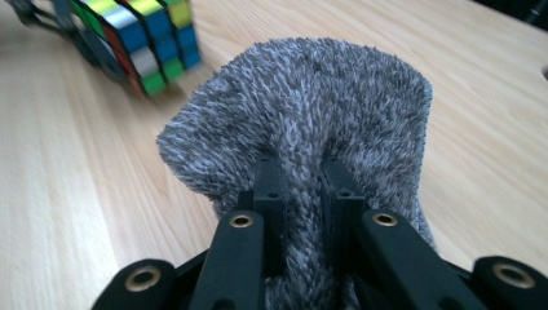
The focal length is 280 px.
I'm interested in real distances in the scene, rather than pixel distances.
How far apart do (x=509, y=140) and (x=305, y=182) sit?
0.790 ft

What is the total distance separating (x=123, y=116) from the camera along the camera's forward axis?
0.761ft

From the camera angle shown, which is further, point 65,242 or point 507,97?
point 507,97

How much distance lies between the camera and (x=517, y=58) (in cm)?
31.2

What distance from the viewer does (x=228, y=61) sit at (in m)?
0.287

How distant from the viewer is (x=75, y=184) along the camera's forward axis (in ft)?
0.625

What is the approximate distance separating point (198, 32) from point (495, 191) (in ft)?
1.046

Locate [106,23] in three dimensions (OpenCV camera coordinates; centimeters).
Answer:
(-10.2, -8.0, 17.0)

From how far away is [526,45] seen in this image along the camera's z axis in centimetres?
33.0

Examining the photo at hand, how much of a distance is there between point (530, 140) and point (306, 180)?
255 mm

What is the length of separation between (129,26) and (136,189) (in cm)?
10.4

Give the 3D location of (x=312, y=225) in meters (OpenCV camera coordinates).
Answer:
(0.011, 0.020, 0.079)

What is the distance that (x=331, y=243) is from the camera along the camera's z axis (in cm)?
7.6

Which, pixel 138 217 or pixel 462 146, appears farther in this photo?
pixel 462 146

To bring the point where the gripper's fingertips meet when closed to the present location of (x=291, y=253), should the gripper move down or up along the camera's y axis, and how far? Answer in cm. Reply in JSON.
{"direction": "down", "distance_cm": 2.1}

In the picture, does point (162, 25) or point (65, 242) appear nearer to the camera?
point (65, 242)

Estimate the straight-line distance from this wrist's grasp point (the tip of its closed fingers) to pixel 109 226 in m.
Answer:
0.132

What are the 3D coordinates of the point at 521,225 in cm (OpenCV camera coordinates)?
(16.4, 4.7, 18.4)

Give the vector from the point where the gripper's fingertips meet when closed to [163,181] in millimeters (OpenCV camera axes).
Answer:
(-85, 12, 83)

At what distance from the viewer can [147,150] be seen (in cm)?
21.1

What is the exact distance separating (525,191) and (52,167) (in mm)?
340

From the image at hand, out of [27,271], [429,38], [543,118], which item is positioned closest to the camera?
[27,271]

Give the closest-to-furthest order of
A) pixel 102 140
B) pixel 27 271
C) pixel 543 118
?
pixel 27 271, pixel 102 140, pixel 543 118

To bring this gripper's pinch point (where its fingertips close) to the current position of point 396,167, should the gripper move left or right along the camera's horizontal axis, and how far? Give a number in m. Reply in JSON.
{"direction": "right", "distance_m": 0.035}

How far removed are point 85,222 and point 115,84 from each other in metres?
0.139

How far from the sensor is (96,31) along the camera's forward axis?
0.190 metres

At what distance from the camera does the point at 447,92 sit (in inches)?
10.58
